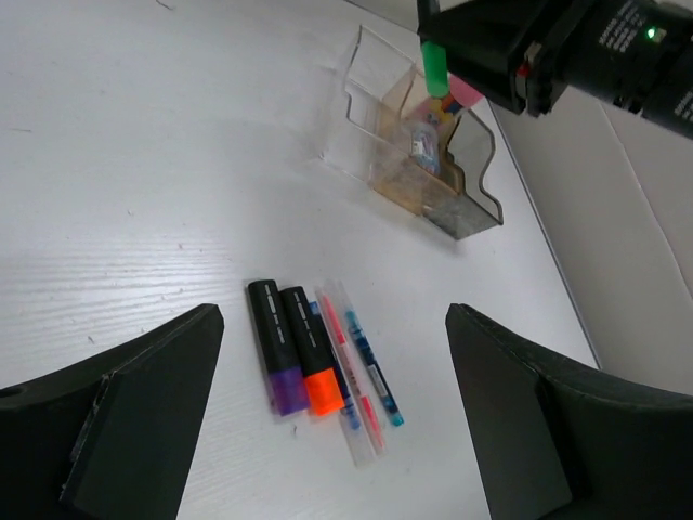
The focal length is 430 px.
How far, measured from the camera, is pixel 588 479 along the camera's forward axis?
0.067m

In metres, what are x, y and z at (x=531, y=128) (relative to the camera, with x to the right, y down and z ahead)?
(0.340, -0.257, 0.787)

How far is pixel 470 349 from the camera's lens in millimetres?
126

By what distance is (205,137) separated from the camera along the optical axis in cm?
36.1

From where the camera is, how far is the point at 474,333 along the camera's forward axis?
122 millimetres

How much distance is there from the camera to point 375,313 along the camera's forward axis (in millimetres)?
410

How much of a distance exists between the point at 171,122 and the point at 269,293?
16.2 centimetres

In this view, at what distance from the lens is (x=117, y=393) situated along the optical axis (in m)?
0.081

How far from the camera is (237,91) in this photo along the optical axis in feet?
1.320

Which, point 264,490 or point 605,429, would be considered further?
point 264,490

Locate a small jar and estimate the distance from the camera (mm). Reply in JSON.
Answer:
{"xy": [425, 141], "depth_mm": 486}

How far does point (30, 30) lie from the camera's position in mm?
300

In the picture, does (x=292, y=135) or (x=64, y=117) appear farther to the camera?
(x=292, y=135)

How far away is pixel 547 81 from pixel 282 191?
0.231m

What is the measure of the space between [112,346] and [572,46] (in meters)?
0.339

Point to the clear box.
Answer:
(363,119)

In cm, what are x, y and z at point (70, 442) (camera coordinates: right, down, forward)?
(-4.5, 2.9, 6.8)

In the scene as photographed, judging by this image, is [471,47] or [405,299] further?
[405,299]

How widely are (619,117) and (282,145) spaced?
0.580m
